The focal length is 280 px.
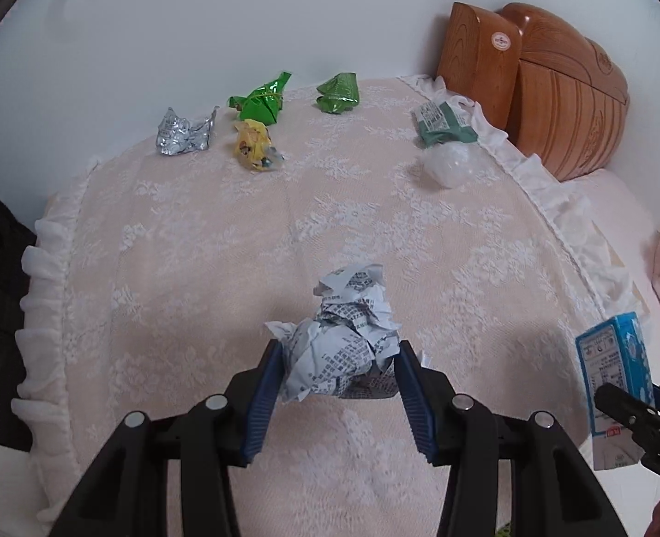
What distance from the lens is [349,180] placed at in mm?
283

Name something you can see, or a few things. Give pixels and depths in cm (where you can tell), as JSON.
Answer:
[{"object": "carton", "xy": [615, 378]}, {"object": "silver foil wrapper", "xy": [184, 133], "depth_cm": 32.8}, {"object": "yellow wrapper", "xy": [253, 144], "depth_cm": 26.4}, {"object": "green-white packet", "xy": [442, 121], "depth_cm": 30.3}, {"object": "clear plastic wad", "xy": [449, 163]}, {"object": "pink lace cloth", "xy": [205, 267]}]

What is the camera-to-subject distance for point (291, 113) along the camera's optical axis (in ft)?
1.158

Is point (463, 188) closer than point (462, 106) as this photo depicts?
Yes

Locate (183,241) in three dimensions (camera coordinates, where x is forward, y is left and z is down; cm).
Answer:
(24.1, 13.7, -2.6)

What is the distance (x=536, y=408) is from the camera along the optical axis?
16.1 cm

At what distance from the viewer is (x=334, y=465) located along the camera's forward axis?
0.497 feet

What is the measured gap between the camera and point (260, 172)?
28.8 centimetres

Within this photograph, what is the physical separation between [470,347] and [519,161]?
28.7 cm

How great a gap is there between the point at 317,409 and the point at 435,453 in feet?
0.419

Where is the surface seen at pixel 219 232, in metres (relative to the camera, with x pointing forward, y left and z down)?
(0.247, 0.102, -0.034)

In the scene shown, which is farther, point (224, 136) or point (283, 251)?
point (224, 136)

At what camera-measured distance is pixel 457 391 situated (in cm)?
17.5

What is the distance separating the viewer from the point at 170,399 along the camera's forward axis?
170 millimetres

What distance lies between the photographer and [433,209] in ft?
0.864

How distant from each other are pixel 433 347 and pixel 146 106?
0.470m

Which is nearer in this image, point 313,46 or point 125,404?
point 125,404

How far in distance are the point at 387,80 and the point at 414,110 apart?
0.122m
